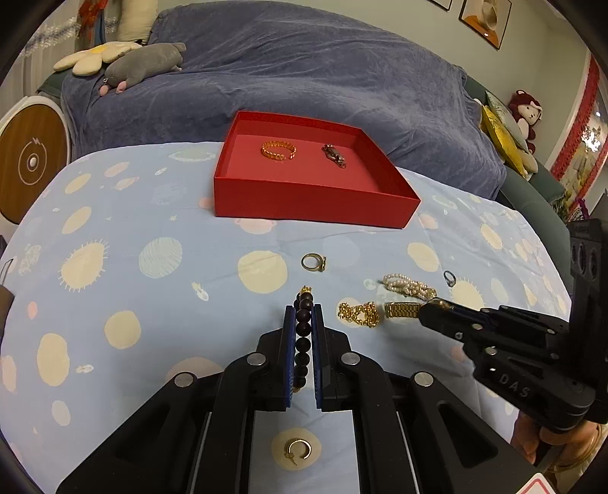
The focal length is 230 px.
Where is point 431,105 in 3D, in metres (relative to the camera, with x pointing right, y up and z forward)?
(0.713, 0.850, 0.987)

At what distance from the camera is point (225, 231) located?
23.2cm

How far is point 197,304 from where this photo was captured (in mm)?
176

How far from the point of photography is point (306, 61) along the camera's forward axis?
2.782 ft

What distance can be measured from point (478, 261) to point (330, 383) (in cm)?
35.5

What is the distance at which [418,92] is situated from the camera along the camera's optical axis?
38.74 inches

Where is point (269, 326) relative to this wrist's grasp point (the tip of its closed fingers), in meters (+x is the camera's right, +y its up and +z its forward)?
(-0.028, -0.022, 0.049)

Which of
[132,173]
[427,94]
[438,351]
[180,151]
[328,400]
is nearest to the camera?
[328,400]

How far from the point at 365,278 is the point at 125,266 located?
0.24 m

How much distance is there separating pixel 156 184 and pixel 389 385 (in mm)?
326

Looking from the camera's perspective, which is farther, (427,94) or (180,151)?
(427,94)

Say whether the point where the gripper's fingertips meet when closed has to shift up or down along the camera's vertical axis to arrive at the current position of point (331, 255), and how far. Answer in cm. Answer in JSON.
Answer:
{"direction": "up", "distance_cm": 3.5}

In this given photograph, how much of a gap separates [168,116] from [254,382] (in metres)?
0.91

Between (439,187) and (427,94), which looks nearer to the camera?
(439,187)

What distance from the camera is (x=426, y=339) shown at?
0.652 ft

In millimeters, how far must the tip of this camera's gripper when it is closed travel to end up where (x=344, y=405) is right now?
67

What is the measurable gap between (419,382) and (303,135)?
17.23 inches

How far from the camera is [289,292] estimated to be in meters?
0.20

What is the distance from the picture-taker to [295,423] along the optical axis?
5.30 inches

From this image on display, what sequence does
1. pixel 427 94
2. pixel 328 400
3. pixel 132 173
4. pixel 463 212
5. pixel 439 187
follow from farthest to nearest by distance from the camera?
pixel 427 94, pixel 439 187, pixel 463 212, pixel 132 173, pixel 328 400

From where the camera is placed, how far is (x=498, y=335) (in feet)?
0.33

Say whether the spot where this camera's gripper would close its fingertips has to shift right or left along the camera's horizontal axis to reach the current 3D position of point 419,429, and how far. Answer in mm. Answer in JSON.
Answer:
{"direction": "right", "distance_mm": 34}

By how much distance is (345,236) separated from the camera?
0.26 meters

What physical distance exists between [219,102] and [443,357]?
88.8 centimetres

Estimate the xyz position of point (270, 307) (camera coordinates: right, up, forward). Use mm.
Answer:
(-29, -43, 190)

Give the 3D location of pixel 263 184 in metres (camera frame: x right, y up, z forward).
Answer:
(-0.040, 0.069, 0.217)
